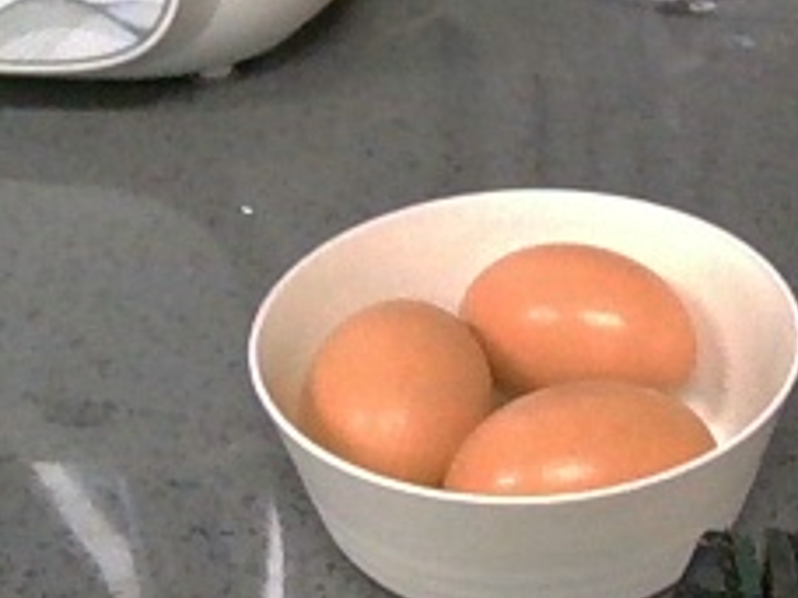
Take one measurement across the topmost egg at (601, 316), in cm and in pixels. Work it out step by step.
Real span ~ 5.3 cm
Opposite edges: (463, 316), (691, 316)
Span in the image = 691 - 463 = 228 px
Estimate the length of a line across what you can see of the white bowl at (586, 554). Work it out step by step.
Real span ~ 10.9 cm
Opposite edges: (267, 407), (778, 407)
Span in the image = 778 - 267 = 511 px
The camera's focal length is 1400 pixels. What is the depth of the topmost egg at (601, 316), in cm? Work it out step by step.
Depth = focal length * real span / span in the image = 1400 * 5.3 / 228 = 32.5 cm
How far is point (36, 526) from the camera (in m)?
0.315
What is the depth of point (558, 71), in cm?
54.6
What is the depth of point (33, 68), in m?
0.485
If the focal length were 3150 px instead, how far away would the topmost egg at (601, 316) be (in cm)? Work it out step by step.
Depth = focal length * real span / span in the image = 3150 * 5.3 / 228 = 73.2 cm
